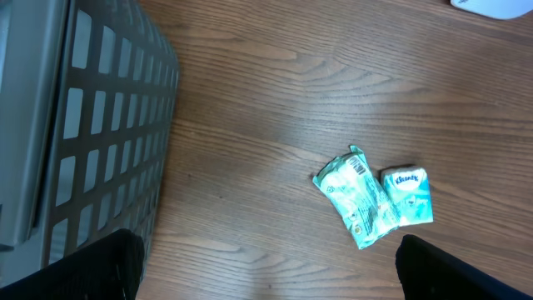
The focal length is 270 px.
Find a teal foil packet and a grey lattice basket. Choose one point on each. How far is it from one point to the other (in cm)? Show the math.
Teal foil packet: pixel (345, 180), depth: about 35.7 cm
Grey lattice basket: pixel (115, 80), depth: about 17.1 cm
Difference in the image plane: about 21.6 cm
Depth difference = 35.7 - 17.1 = 18.6 cm
Total distance = sqrt(difference in the image plane^2 + depth difference^2) = sqrt(21.6^2 + 18.6^2) = 28.5 cm
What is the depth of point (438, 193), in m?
0.38
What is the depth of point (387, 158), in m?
0.38
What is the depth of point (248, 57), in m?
0.36
